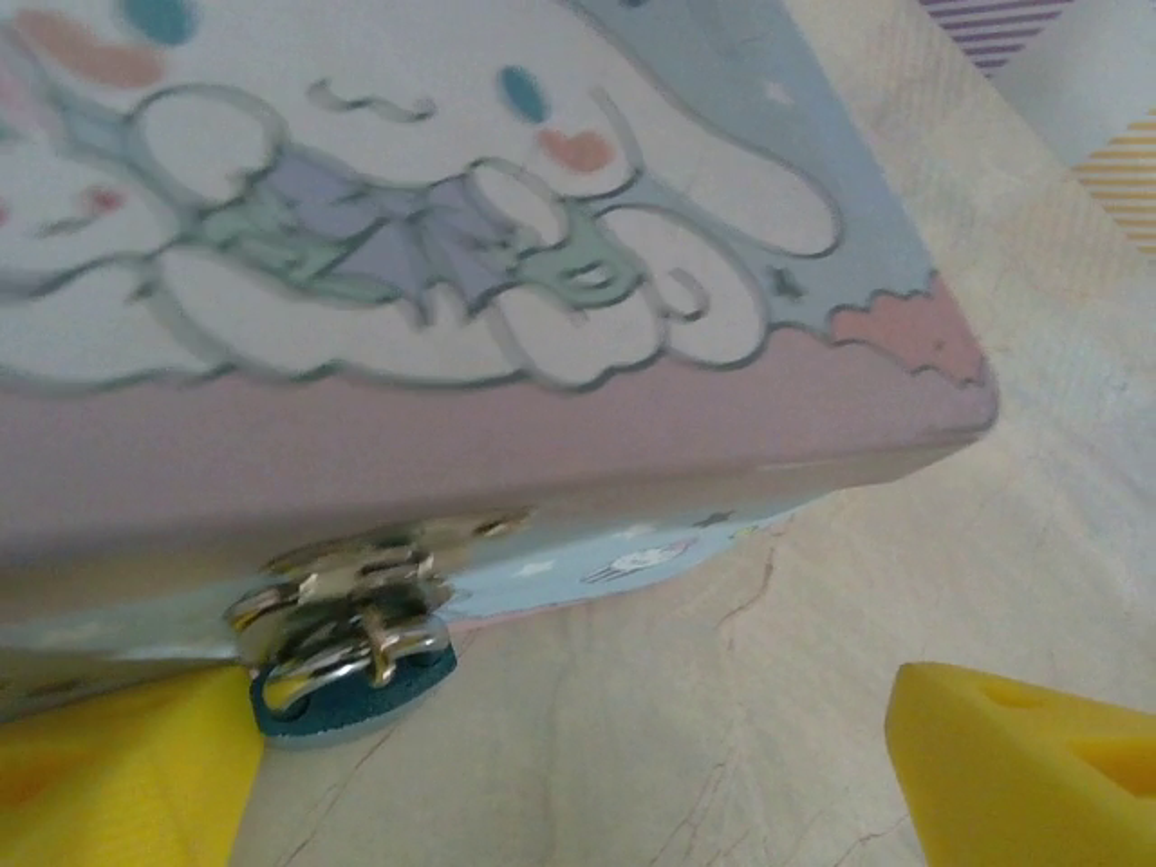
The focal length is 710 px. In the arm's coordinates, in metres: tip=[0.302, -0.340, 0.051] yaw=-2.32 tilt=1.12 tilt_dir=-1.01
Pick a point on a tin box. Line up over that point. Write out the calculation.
Tin box: at (542, 434)
Going straight down, the gripper lands at: (482, 745)
Gap right in the image ≈ -0.027 m (measured parallel to the ground, though from here the point appears right of the landing spot)
Gap up in the image ≈ 0.008 m
Image right, in the arm's axes = (cos(yaw), sin(yaw)) = (cos(-2.32), sin(-2.32)) = (-0.681, -0.732)
Image up, in the arm's axes = (-sin(yaw), cos(yaw)) = (0.732, -0.681)
Move = gap right × image right + gap up × image up = -0.027 × (-0.681, -0.732) + 0.008 × (0.732, -0.681) = (0.024, 0.014) m
Goal = tip + move = (0.302, -0.340) + (0.024, 0.014) = (0.326, -0.326) m
Length of the move = √(0.024² + 0.014²) = 0.028 m
Lined up to begin with (within 0.02 m)? 0.028 ≥ 0.02, so no
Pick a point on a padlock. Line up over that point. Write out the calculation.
Padlock: at (353, 665)
Going straight down, the gripper lands at: (482, 745)
Gap right in the image ≈ -0.030 m
Gap up in the image ≈ 0.000 m
Image right, in the arm's axes = (cos(yaw), sin(yaw)) = (cos(-2.32), sin(-2.32)) = (-0.681, -0.732)
Image up, in the arm's axes = (-sin(yaw), cos(yaw)) = (0.732, -0.681)
Move = gap right × image right + gap up × image up = -0.030 × (-0.681, -0.732) + 0.000 × (0.732, -0.681) = (0.020, 0.022) m
Goal = tip + move = (0.302, -0.340) + (0.020, 0.022) = (0.322, -0.318) m
Length of the move = √(0.020² + 0.022²) = 0.030 m
Lined up to begin with (within 0.02 m)? 0.030 ≥ 0.02, so no
